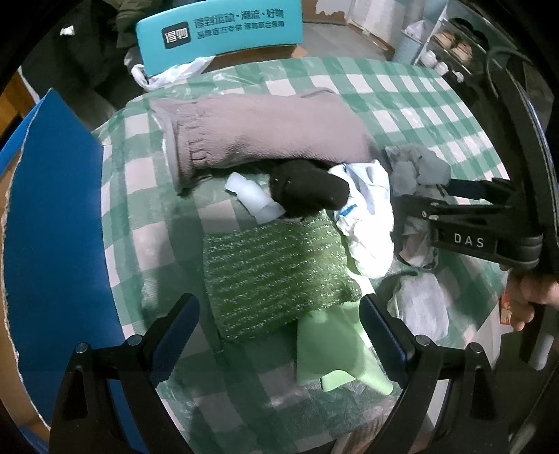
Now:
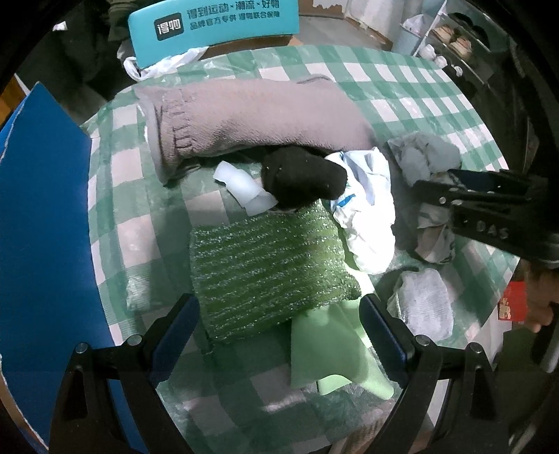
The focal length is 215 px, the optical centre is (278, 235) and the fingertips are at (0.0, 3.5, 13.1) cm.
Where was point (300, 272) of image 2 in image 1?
[306, 276]
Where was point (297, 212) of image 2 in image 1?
[303, 221]
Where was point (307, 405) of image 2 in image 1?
[312, 402]
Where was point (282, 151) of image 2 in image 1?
[289, 165]
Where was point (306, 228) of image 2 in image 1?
[312, 236]
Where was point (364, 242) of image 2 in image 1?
[365, 248]
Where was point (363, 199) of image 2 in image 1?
[364, 209]
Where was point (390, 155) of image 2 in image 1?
[388, 165]
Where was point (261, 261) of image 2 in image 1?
[270, 266]
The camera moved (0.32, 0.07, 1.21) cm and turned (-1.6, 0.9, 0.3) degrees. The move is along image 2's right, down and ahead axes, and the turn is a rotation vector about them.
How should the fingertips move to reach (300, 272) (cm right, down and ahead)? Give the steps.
Same point in image 1: (306, 276)
Lens distortion: small
Corrected for the turn = (306, 276) rotated by (1.6, -0.9, -0.3) degrees = (303, 270)
Parallax in x = 303 − 300 = 3 px, too small to triangulate
Depth by eye ≈ 13.2 cm
Right of the camera = (x − centre x) × depth ÷ focal length = (300 − 278) × 13.2 ÷ 215 = 1.4 cm
Down from the camera = (y − centre y) × depth ÷ focal length = (272 − 235) × 13.2 ÷ 215 = 2.3 cm
Offset = (right, down, depth) − fingertips = (1.4, 2.3, 13.2) − (0.0, 3.5, 13.1) = (1.4, -1.2, 0.1) cm
If I closed now, would that point be between the fingertips? maybe
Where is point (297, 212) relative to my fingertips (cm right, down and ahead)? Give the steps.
Same point in image 1: (303, 221)
Lens distortion: small
Corrected for the turn = (303, 221) rotated by (1.6, -0.9, -0.3) degrees = (300, 215)
Parallax in x = 300 − 297 = 3 px, too small to triangulate
Depth by eye ≈ 14.8 cm
Right of the camera = (x − centre x) × depth ÷ focal length = (297 − 278) × 14.8 ÷ 215 = 1.3 cm
Down from the camera = (y − centre y) × depth ÷ focal length = (212 − 235) × 14.8 ÷ 215 = -1.6 cm
Offset = (right, down, depth) − fingertips = (1.3, -1.6, 14.8) − (0.0, 3.5, 13.1) = (1.3, -5.1, 1.7) cm
If I closed now, would that point be between the fingertips? no
